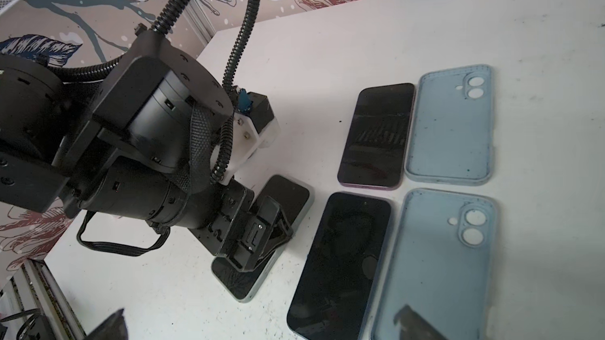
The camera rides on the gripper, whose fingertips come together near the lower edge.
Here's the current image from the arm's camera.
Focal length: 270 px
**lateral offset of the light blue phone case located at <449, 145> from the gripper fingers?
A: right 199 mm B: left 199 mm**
A

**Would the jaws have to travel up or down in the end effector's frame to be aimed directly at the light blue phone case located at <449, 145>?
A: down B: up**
A

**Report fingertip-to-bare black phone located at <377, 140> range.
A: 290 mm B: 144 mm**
A

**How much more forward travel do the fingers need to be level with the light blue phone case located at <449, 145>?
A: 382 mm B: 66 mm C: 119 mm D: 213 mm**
D

